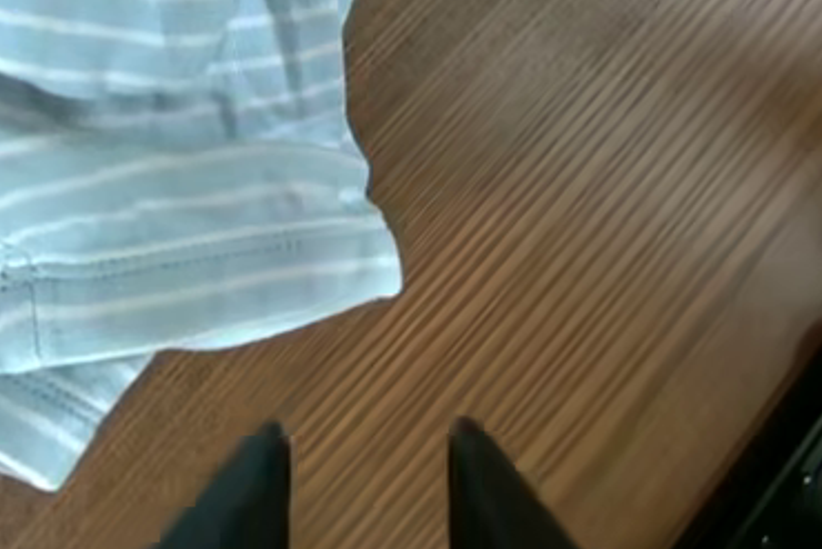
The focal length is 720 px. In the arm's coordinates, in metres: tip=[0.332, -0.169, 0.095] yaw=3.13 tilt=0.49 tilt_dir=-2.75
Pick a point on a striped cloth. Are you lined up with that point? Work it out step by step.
Striped cloth: pixel (118, 210)
Going straight down, the gripper lands at: (223, 269)
Gap right in the picture ≈ -0.020 m
Gap up in the picture ≈ 0.015 m
Picture right, in the arm's axes = (cos(yaw), sin(yaw)) = (cos(3.13), sin(3.13)) = (-1.000, 0.012)
Picture up, in the arm's axes = (-sin(yaw), cos(yaw)) = (-0.012, -1.000)
Move = gap right × picture right + gap up × picture up = -0.020 × (-1.000, 0.012) + 0.015 × (-0.012, -1.000) = (0.020, -0.015) m
New position = tip + move = (0.332, -0.169) + (0.020, -0.015) = (0.352, -0.184) m
Length of the move = √(0.020² + (-0.015)²) = 0.025 m
Lined up (within 0.02 m)? 0.025 ≥ 0.02, so no
